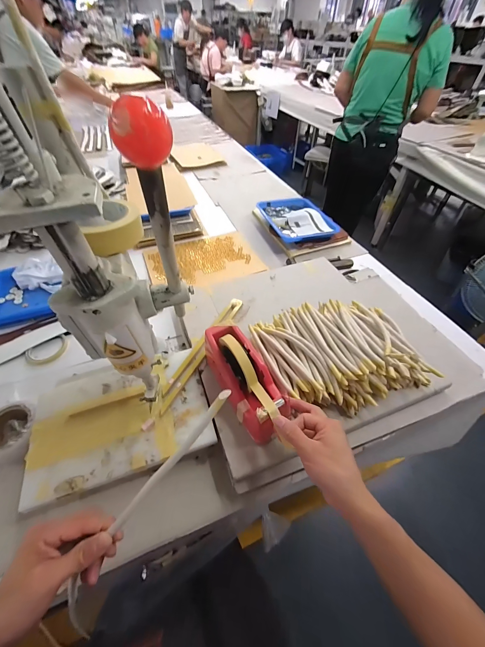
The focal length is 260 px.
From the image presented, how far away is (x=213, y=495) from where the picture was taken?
17.18 inches

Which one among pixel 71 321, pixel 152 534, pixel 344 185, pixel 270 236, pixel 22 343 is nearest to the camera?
pixel 71 321

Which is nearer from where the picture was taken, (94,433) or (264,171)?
(94,433)

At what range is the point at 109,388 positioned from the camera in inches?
19.31

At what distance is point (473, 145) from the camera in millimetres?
1369

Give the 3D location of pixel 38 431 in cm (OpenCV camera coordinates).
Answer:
(-34.6, 18.3, 43.6)

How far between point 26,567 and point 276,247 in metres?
0.859

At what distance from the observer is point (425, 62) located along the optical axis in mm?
1087

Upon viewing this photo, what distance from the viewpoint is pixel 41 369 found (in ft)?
1.910

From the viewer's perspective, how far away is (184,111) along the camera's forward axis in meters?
2.024

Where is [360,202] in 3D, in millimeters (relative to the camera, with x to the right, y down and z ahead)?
(691, -707, 1506)

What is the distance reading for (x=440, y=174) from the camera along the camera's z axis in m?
1.457

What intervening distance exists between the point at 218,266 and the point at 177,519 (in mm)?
639

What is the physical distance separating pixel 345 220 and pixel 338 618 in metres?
1.744

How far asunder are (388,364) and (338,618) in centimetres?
71.8

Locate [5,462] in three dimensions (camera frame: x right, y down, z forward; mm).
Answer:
(-424, 248, 459)

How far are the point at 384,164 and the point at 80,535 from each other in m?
1.754

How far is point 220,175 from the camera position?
126.6 cm

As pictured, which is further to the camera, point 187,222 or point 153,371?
point 187,222

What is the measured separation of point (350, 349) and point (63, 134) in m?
0.481

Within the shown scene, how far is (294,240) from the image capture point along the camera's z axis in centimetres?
84.8

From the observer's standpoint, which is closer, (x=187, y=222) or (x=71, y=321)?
(x=71, y=321)

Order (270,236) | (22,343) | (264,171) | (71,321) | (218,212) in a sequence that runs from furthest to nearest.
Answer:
1. (264,171)
2. (218,212)
3. (270,236)
4. (22,343)
5. (71,321)
